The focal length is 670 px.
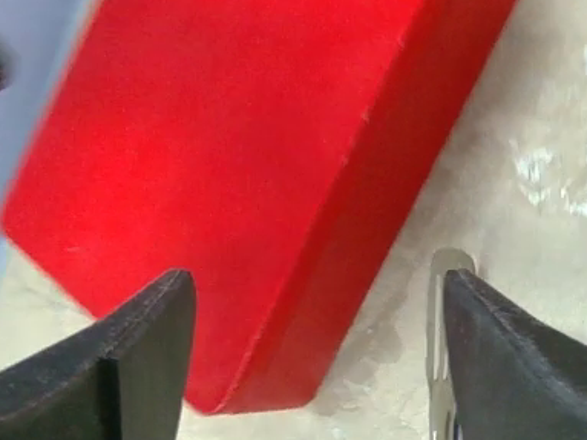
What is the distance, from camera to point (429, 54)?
27.3 cm

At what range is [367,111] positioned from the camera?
0.261 metres

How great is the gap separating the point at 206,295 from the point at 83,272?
0.080 metres

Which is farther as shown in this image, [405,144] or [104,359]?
[405,144]

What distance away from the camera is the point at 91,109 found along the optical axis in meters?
0.357

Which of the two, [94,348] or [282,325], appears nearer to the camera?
[94,348]

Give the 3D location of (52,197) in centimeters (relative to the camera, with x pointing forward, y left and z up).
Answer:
(35.9, 12.7, 1.2)

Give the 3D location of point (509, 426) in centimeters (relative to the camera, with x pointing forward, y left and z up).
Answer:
(9.9, -3.3, -3.1)

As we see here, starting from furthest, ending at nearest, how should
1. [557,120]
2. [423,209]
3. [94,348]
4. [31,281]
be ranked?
[31,281]
[423,209]
[557,120]
[94,348]

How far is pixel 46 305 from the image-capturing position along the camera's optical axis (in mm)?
448

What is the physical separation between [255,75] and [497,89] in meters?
0.112

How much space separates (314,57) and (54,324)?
0.267m

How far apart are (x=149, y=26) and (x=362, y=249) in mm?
160

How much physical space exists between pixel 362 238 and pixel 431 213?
40mm

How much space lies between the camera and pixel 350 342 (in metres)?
0.322

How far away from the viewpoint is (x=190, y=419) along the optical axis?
36.6 cm

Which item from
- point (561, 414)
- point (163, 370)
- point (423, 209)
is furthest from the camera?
point (423, 209)

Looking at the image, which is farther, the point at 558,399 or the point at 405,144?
the point at 405,144

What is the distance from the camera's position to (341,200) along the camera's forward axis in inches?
10.68

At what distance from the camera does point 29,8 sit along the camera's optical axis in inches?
20.46

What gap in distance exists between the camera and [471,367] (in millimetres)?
123

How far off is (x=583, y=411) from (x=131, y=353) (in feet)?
0.211

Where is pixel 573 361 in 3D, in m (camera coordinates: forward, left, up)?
(0.090, -0.039, -0.019)
